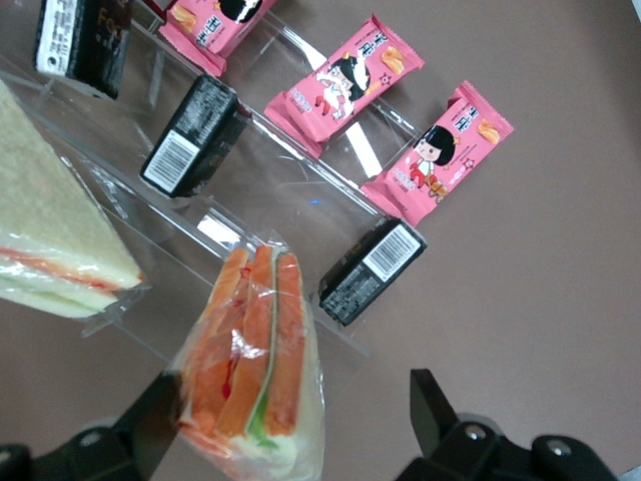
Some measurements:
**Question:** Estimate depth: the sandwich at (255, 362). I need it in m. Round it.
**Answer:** Approx. 0.15m.

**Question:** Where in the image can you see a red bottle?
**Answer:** Red bottle not visible.

